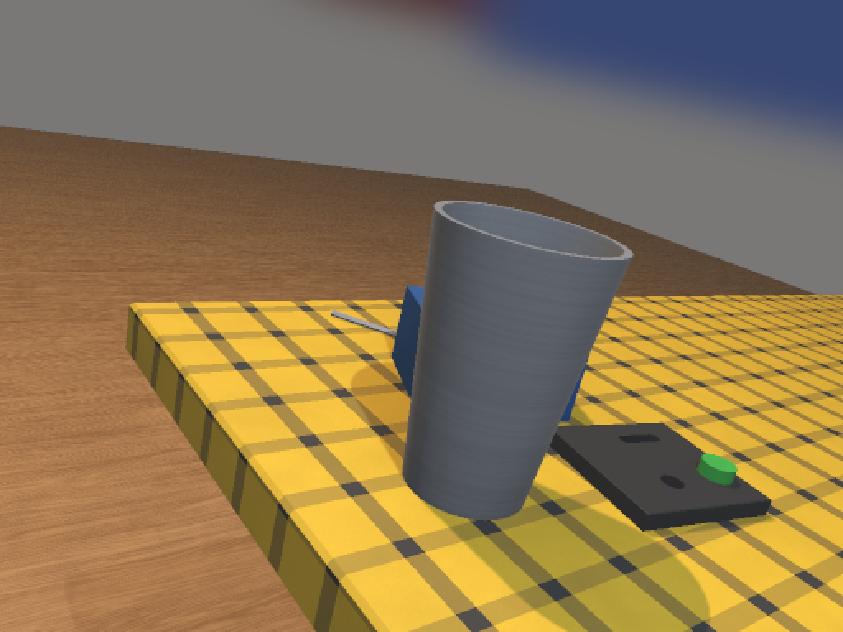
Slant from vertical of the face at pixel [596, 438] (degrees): 90
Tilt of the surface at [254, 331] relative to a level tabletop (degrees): 0
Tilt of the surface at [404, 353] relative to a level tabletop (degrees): 90
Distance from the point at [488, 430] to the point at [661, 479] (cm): 11
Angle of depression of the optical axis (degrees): 18
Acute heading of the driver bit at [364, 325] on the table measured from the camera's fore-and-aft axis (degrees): 74
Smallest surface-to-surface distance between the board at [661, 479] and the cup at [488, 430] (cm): 3
